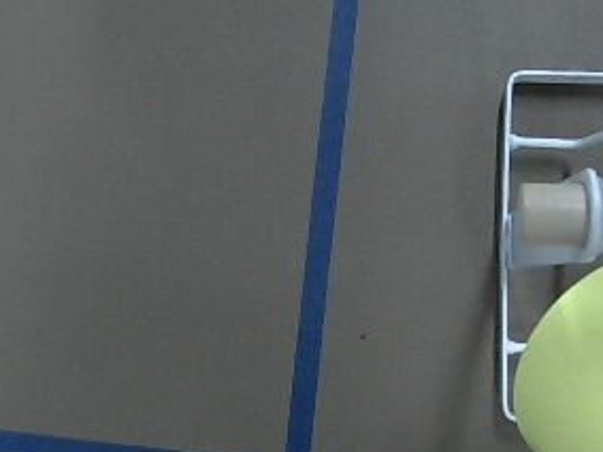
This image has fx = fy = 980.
> Can you tell how far the point at [292, 342] is from the camera? Roughly is fine. Use a full sentence.
As far as I can tell, the point at [292, 342] is 39 cm from the camera.
> Say the depth of the point at [286, 20]. Roughly is fine. Use a full sentence.
Looking through the camera, the point at [286, 20] is about 40 cm away.
> How far off is the point at [480, 391] from whoever took this picture? Roughly is fine. Use a full sentence.
Looking through the camera, the point at [480, 391] is about 38 cm away.
> Camera-to-point at [235, 401] range? Roughly is fine. Use a full sentence.
The picture puts the point at [235, 401] at a depth of 39 cm.
> Could you tell me how far apart the point at [292, 342] and the point at [286, 20] really are? Roughly is fine. Use a full sentence.
A straight line from the point at [292, 342] to the point at [286, 20] would be 13 cm long.
> Range to the point at [486, 406]? Roughly is fine. Use a full sentence.
The point at [486, 406] is at a depth of 38 cm.
> what depth is the point at [476, 252] at
Roughly is fine. Use a full sentence.
In camera coordinates, the point at [476, 252] has a depth of 38 cm.
> How far back from the lens is the point at [337, 143]? Roughly is fine. Use a full sentence.
Along the camera's viewing axis, the point at [337, 143] is 39 cm out.
